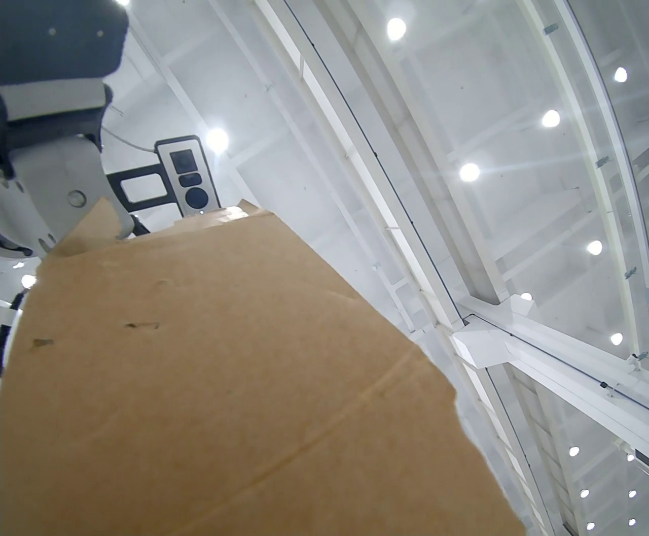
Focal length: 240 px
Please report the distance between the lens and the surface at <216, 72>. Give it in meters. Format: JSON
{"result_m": 4.82}

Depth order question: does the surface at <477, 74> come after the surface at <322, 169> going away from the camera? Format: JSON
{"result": false}

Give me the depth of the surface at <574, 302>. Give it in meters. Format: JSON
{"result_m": 4.05}

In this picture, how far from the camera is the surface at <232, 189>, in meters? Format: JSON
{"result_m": 5.56}

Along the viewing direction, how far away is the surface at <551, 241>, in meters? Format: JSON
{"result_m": 3.94}

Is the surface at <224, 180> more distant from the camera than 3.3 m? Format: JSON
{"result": true}

